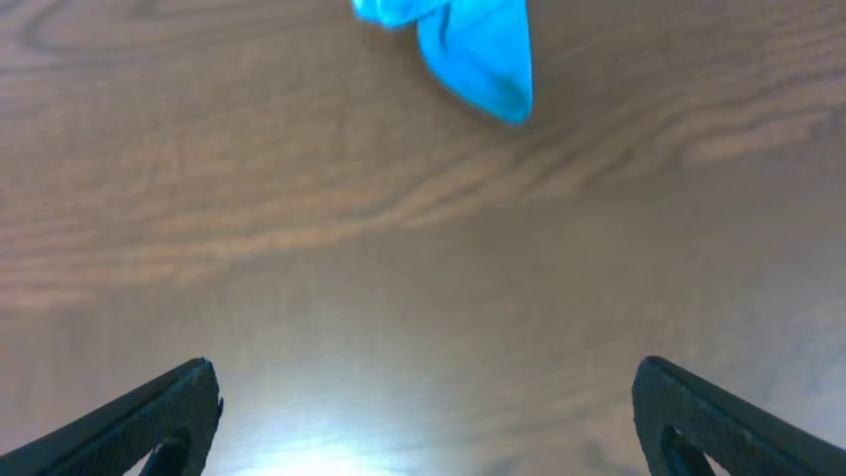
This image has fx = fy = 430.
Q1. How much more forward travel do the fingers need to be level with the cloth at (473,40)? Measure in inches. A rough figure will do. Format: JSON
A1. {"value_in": 12}

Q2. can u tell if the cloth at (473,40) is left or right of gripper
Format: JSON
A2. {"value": "right"}

